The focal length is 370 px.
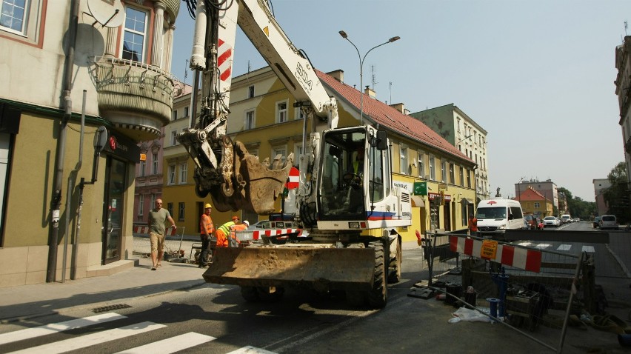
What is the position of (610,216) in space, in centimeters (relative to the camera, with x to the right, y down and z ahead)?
(3322, 446, 4162)

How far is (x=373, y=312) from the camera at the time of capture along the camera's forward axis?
5719 millimetres

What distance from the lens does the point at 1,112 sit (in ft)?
25.0

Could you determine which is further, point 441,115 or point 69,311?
point 441,115

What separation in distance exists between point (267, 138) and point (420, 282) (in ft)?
62.0

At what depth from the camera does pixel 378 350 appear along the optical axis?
13.3 ft

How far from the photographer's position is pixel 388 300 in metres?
6.55

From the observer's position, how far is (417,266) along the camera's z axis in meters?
11.4

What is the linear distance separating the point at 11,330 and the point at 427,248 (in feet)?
23.7

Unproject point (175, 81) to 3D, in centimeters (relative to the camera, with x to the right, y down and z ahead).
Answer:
(-426, -291, 1123)

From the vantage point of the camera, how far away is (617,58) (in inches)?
1757

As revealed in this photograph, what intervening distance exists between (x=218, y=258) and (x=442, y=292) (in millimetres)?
4211

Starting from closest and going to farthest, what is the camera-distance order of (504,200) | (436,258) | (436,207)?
(436,258)
(504,200)
(436,207)

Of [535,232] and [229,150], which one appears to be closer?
[229,150]

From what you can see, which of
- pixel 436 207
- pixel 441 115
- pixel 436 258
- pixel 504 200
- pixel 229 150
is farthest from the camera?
pixel 441 115

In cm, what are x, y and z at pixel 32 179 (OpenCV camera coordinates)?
(-623, 6, 815)

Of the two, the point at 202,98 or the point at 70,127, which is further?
the point at 70,127

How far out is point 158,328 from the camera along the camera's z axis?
4.99m

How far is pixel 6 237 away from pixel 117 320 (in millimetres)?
4261

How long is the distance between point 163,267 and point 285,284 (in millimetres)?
7405

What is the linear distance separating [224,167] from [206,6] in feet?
6.91

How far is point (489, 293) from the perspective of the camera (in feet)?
21.5

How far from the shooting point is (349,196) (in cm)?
645
